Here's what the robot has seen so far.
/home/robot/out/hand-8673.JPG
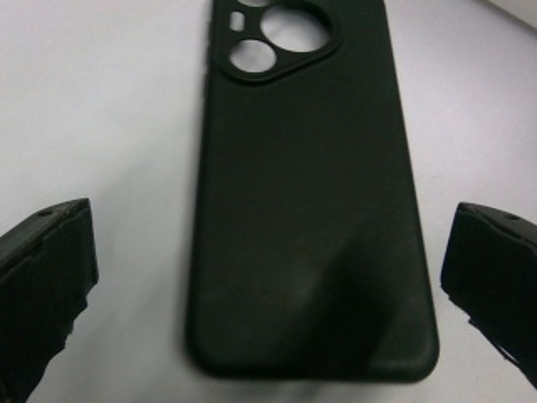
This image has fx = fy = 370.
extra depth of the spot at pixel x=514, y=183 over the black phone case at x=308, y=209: 1 inch
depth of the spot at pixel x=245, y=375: 4 inches
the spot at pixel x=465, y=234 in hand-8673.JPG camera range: 3 inches
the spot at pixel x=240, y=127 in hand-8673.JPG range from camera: 5 inches
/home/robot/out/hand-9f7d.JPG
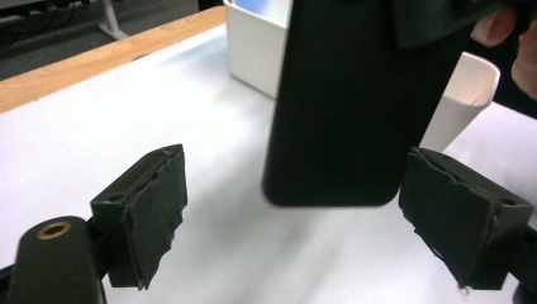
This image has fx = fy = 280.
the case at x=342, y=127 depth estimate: 5 inches
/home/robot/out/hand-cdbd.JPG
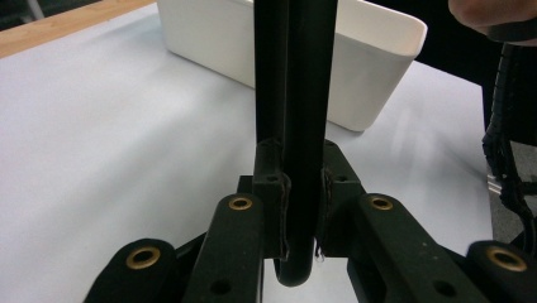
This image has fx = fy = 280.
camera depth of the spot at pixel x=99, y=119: 10 inches
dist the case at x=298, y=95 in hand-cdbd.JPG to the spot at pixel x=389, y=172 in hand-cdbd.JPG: 8 inches
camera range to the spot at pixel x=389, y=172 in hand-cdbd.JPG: 10 inches
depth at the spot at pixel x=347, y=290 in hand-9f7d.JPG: 8 inches
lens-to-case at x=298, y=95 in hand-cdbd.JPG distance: 3 inches
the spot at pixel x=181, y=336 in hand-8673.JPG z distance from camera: 4 inches
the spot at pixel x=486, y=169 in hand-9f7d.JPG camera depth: 12 inches
